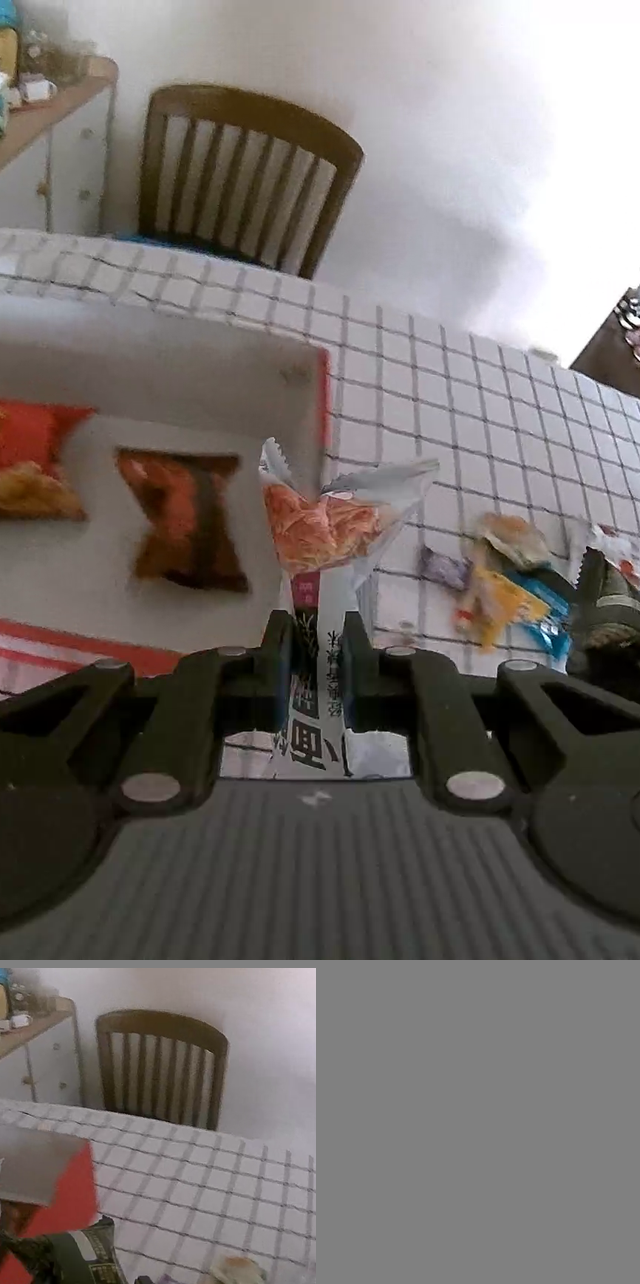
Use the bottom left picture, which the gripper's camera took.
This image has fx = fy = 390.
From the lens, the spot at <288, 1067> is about 44.8in away.
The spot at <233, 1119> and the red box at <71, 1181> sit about 37.8in from each other.
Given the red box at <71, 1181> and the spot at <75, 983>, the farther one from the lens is the spot at <75, 983>.
